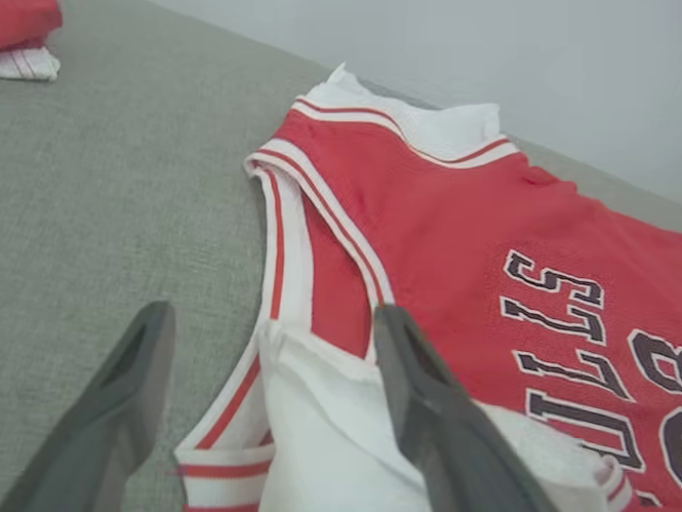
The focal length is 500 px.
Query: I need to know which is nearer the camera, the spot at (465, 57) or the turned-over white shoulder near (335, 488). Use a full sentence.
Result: Of the spot at (465, 57) and the turned-over white shoulder near (335, 488), the camera is closer to the turned-over white shoulder near (335, 488).
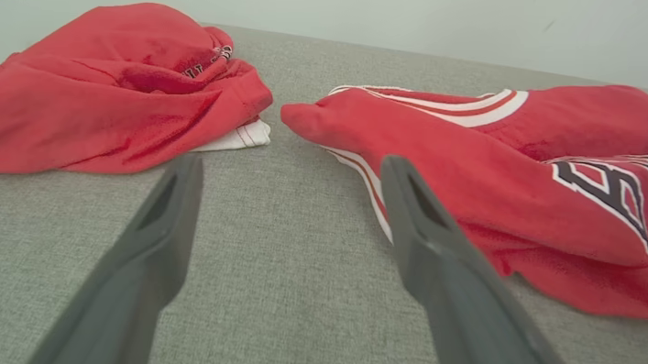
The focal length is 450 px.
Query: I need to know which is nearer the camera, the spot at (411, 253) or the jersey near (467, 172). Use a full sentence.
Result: Of the spot at (411, 253) and the jersey near (467, 172), the camera is closer to the spot at (411, 253).
